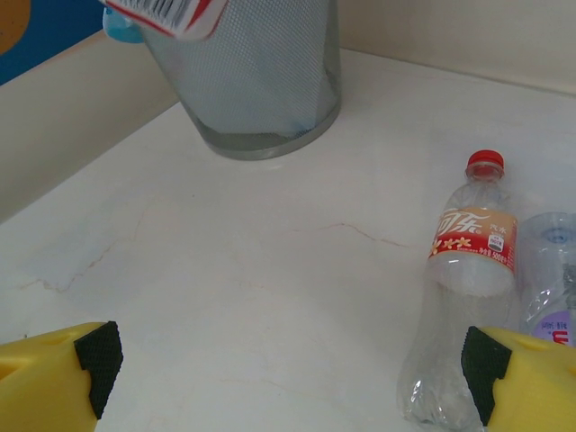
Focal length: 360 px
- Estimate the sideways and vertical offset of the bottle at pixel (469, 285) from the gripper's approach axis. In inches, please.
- Right by 5.2 inches; down by 3.6 inches.
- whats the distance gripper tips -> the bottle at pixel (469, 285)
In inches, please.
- 8.5 inches.
